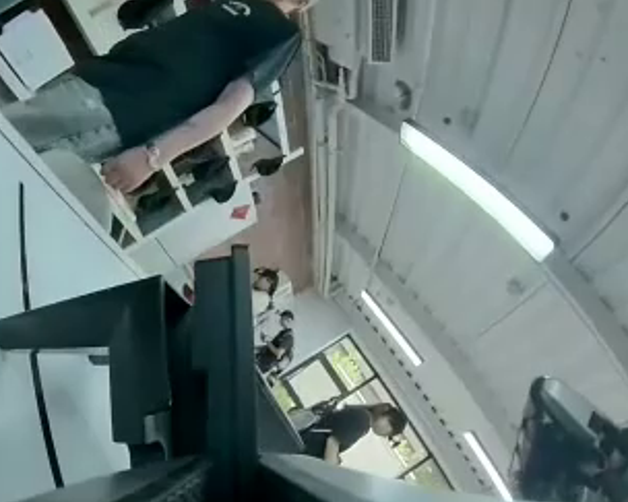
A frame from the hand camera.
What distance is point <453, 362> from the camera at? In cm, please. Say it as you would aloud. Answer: three hundred fifty-eight centimetres
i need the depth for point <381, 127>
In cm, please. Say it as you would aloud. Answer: two hundred eighty-two centimetres
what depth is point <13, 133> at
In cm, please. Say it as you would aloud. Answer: twenty-five centimetres
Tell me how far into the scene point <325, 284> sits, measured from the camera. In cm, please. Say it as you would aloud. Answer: five hundred forty-two centimetres
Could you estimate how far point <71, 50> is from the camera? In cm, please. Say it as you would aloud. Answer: one hundred forty-nine centimetres
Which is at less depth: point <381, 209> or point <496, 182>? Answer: point <496, 182>
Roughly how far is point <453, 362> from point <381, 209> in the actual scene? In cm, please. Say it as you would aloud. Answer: one hundred ninety-nine centimetres
